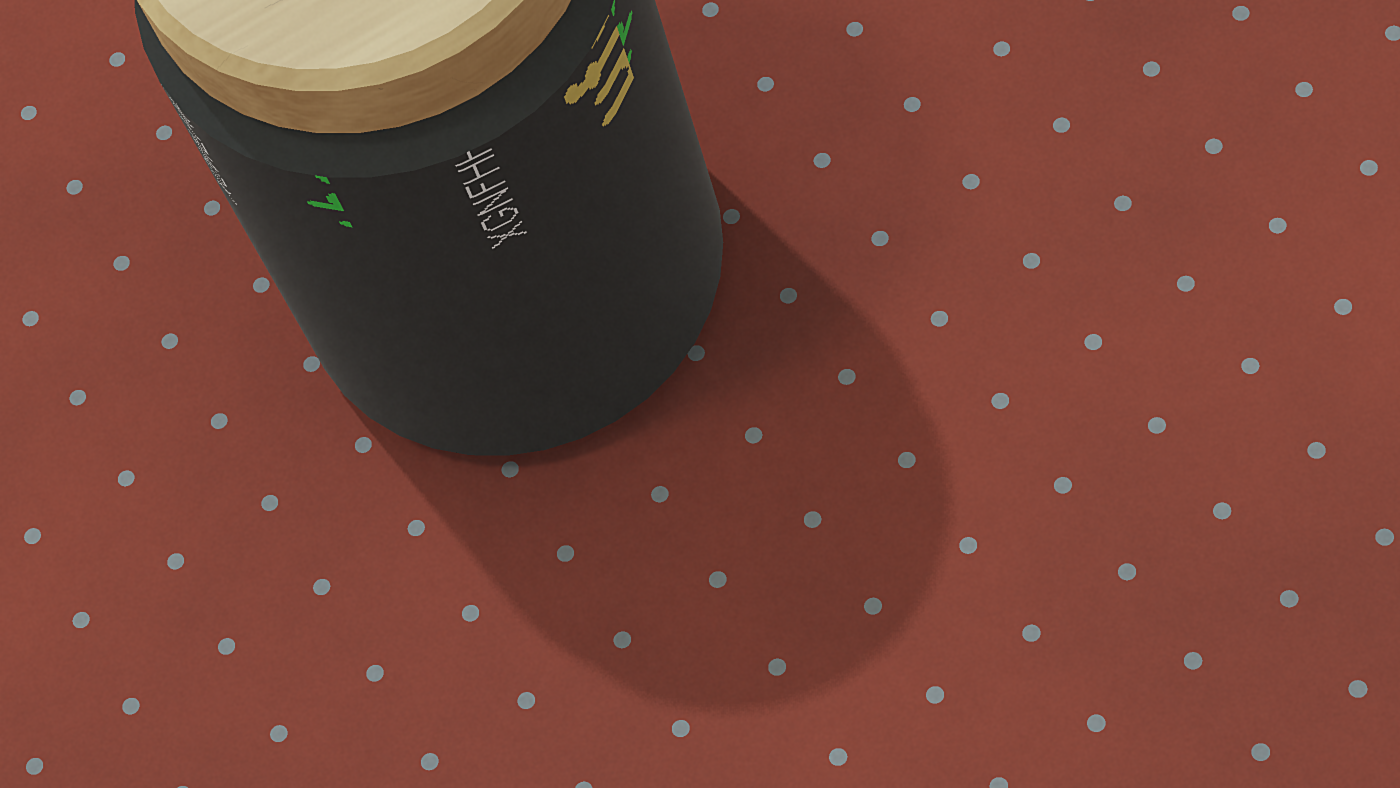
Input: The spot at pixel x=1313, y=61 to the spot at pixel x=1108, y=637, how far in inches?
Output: That's roughly 3.9 inches.
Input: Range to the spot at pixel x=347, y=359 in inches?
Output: 20.8 inches or so.
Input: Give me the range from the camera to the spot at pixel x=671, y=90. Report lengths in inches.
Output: Roughly 20.1 inches.
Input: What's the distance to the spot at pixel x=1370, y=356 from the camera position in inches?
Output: I'd estimate 21.2 inches.
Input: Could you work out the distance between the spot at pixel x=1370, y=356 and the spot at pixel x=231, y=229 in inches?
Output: Looks like 7.0 inches.
